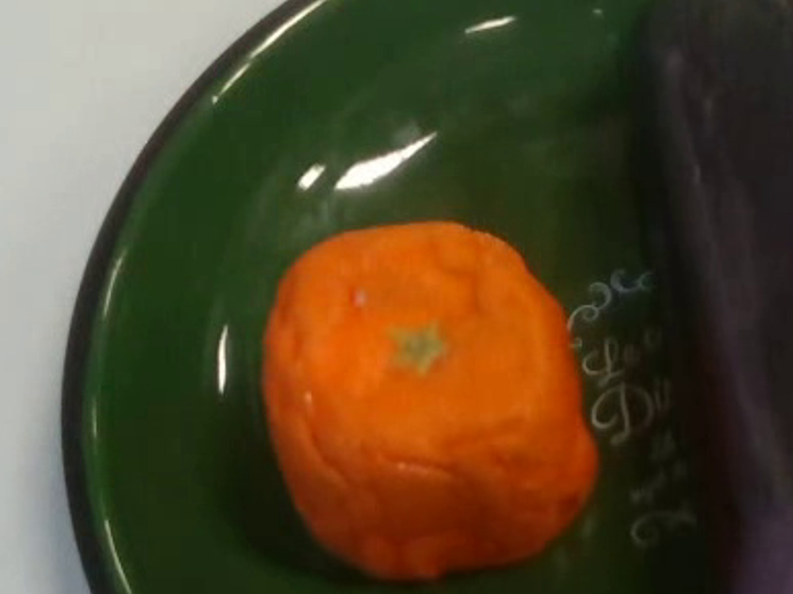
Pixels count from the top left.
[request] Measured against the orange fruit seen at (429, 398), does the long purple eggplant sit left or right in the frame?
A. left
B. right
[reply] B
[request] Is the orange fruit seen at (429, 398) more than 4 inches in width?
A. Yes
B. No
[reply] B
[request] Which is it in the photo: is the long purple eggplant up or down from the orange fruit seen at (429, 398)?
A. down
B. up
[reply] A
